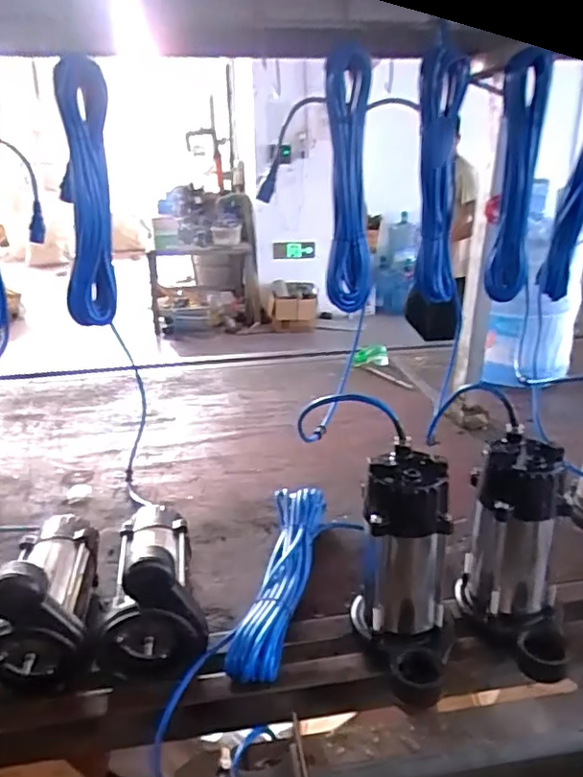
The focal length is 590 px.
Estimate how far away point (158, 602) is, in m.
0.673
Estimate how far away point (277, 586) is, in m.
0.771
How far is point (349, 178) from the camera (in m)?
0.827
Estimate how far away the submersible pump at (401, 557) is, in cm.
65.0
